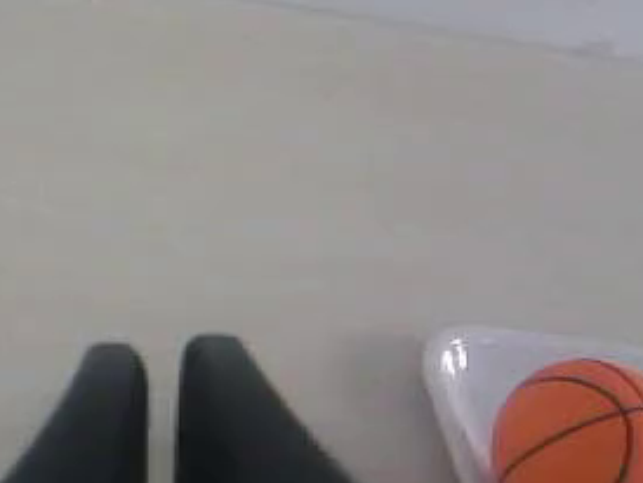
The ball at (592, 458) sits 14.4 inches from the camera.
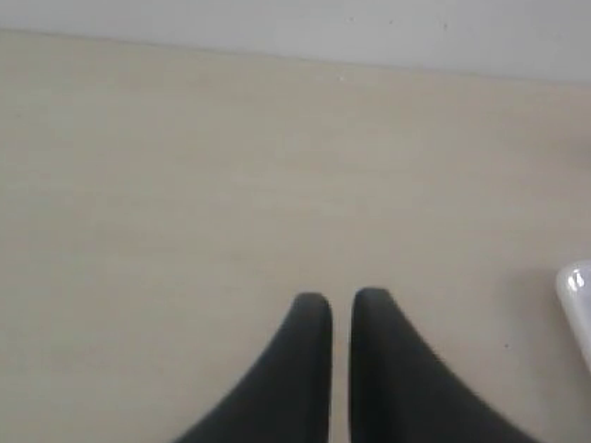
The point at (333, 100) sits 24.3 inches from the camera.
